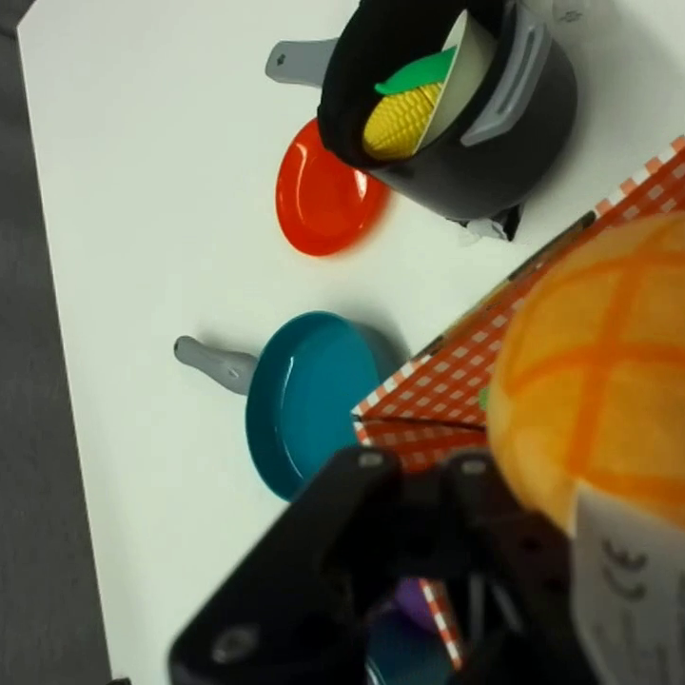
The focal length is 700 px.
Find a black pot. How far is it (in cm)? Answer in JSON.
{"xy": [476, 169], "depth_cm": 32.9}
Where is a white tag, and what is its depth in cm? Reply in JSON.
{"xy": [645, 645], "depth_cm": 7.7}
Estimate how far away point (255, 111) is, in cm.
54.2
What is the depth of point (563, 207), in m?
0.373
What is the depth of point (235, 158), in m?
0.551
